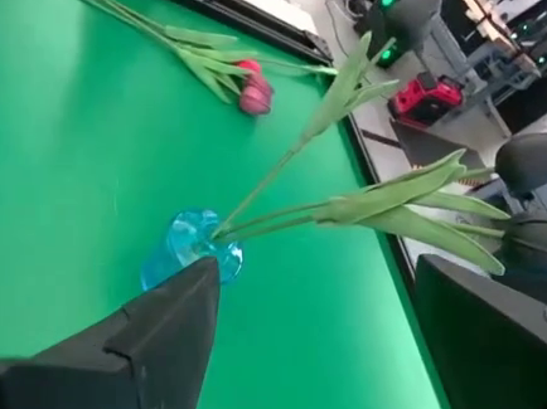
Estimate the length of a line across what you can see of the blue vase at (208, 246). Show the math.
Physical size ~ 6.8 cm
Edge pixels: (154, 251), (238, 244)
Size in pixels = sqrt((238 - 154)**2 + (251 - 244)**2) = 84 px
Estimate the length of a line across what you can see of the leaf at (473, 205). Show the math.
Physical size ~ 4.4 cm
Edge pixels: (421, 196), (503, 211)
Size in pixels = sqrt((503 - 421)**2 + (211 - 196)**2) = 83 px
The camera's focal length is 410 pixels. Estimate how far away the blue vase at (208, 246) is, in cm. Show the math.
Distance = focal length * physical size / size in pixels = 410 * 6.8 / 84 = 33.2 cm
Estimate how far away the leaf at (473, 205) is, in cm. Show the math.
Distance = focal length * physical size / size in pixels = 410 * 4.4 / 83 = 21.7 cm
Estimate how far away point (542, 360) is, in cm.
6.3
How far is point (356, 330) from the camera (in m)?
0.504
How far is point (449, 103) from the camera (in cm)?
315.8
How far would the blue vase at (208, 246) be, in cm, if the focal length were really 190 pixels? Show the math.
Distance = focal length * physical size / size in pixels = 190 * 6.8 / 84 = 15.4 cm
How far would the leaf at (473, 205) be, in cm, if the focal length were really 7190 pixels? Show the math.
Distance = focal length * physical size / size in pixels = 7190 * 4.4 / 83 = 381.2 cm
